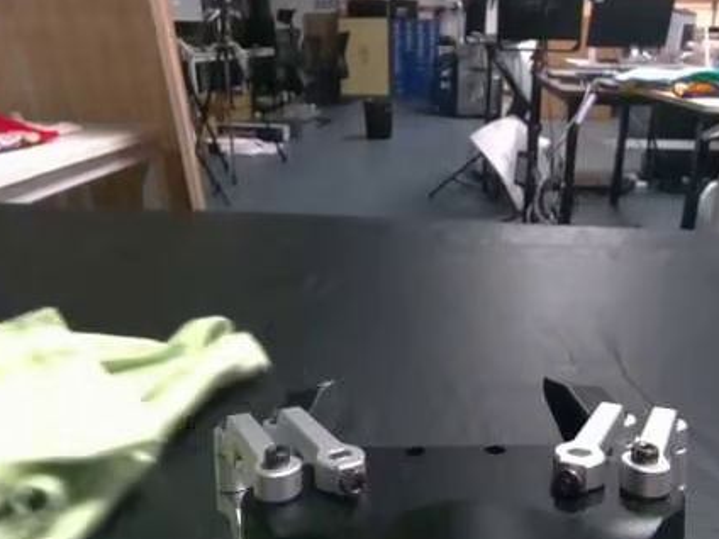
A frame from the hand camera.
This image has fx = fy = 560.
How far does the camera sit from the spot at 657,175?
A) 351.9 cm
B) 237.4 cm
A
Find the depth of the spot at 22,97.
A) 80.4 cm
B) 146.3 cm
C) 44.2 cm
B
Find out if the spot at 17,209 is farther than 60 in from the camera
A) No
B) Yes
A
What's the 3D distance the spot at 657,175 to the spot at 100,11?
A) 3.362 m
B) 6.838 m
A
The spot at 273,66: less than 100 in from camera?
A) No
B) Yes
A
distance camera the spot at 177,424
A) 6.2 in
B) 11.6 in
B
